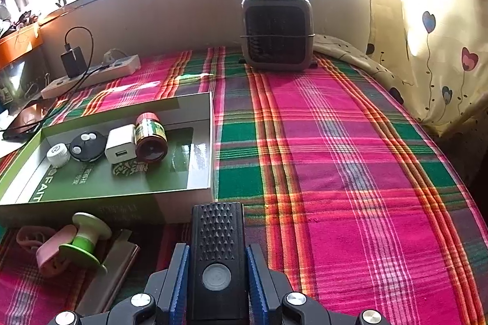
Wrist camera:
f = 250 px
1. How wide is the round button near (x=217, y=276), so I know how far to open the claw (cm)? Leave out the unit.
1.2
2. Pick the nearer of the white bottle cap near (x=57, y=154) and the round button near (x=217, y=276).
round button
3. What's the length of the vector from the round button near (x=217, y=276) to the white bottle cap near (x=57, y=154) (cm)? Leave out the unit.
25.1
